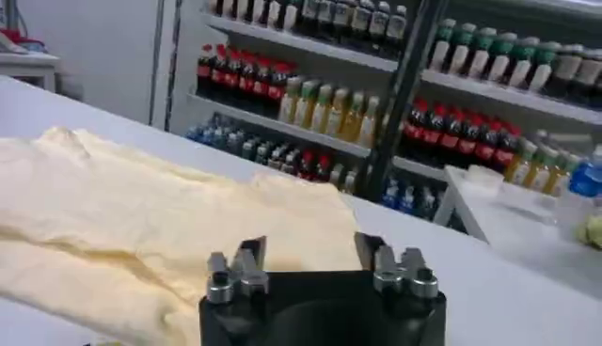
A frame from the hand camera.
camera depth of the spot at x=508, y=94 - 114 cm
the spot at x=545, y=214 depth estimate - 84 cm
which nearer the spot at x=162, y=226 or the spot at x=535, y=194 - the spot at x=162, y=226
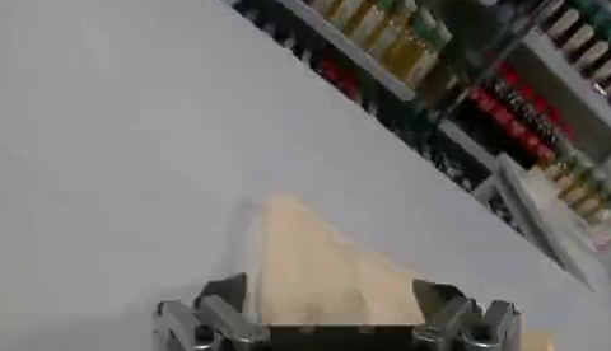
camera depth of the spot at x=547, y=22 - 126 cm
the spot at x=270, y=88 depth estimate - 40 cm
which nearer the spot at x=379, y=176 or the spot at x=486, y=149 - the spot at x=379, y=176
